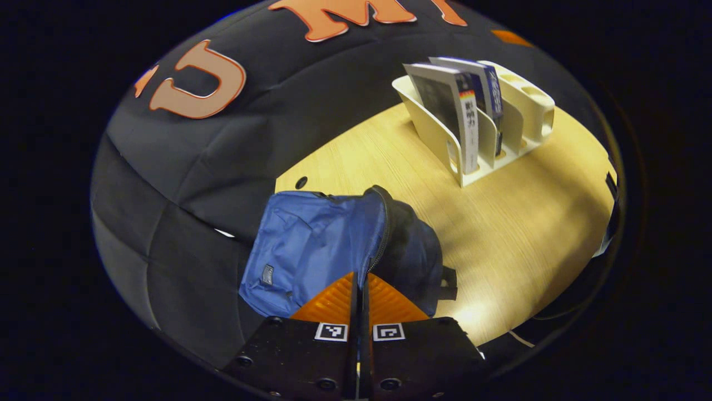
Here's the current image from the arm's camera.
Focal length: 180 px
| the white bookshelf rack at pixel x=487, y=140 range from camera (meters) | 0.241 |
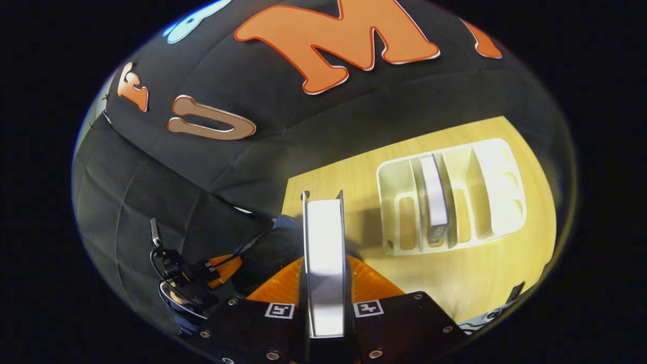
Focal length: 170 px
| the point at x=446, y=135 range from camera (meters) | 0.495 |
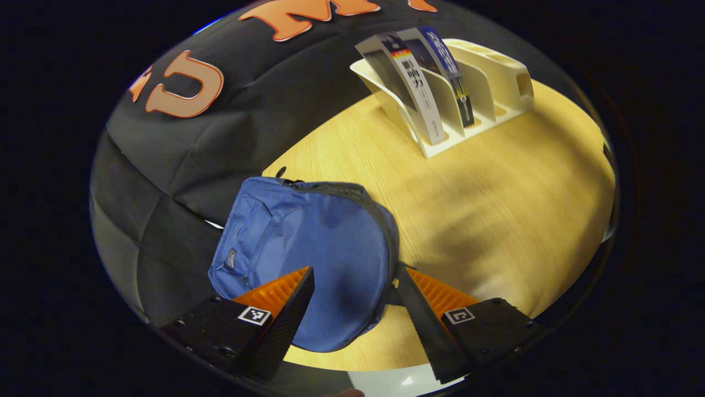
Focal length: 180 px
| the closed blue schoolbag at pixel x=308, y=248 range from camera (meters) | 0.249 |
